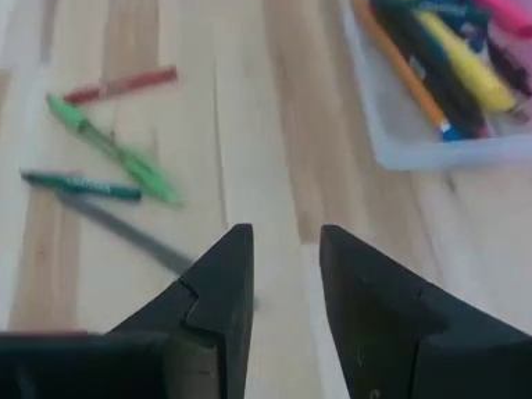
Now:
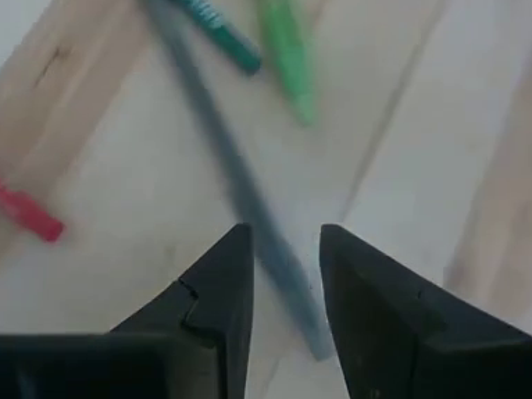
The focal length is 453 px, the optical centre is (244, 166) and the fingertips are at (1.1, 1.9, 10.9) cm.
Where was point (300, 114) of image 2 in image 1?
[174, 203]
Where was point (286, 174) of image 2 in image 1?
[184, 234]
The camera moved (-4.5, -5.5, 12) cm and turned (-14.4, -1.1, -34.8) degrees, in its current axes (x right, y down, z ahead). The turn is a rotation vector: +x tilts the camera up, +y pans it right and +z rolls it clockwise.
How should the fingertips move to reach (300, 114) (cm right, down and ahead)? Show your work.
Match in image 1: (174, 203)
Lens distortion: small
Corrected for the turn = (174, 203) rotated by (14.4, 1.1, 34.8) degrees = (206, 50)
Disparity in x = 206 - 300 = -94 px
Pixels from centre = 206 - 244 = -38 px
Depth = (focal length * move right - pixels from centre * move ahead) / disparity = (453 * (-4.5) - (-38) * 12) / (-94) = (-2038.5 - (-456)) / (-94) = -1582.5 / (-94) = 16.8 cm
Right of the camera = (x - centre x) * depth / focal length = (300 - 244) * 16.8 / 453 = 2.1 cm
Down from the camera = (y - centre y) * depth / focal length = (114 - 166) * 16.8 / 453 = -1.9 cm
From the fingertips = (right, down, depth) - fingertips = (2.1, -1.9, 16.8) - (1.1, 1.9, 10.9) = (1.0, -3.8, 5.9) cm
Between the fingers? no
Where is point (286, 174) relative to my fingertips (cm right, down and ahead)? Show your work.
Match in image 1: (184, 234)
Lens distortion: small
Corrected for the turn = (184, 234) rotated by (14.4, 1.1, 34.8) degrees = (198, 82)
Disparity in y = 82 - 174 = -92 px
Pixels from centre = 82 - 166 = -84 px
Depth = (focal length * move down - pixels from centre * move ahead) / disparity = (453 * (-5.5) - (-84) * 12) / (-92) = (-2491.5 - (-1008)) / (-92) = -1483.5 / (-92) = 16.1 cm
Right of the camera = (x - centre x) * depth / focal length = (286 - 244) * 16.1 / 453 = 1.5 cm
Down from the camera = (y - centre y) * depth / focal length = (174 - 166) * 16.1 / 453 = 0.3 cm
From the fingertips = (right, down, depth) - fingertips = (1.5, 0.3, 16.1) - (1.1, 1.9, 10.9) = (0.4, -1.6, 5.2) cm
Between the fingers? no
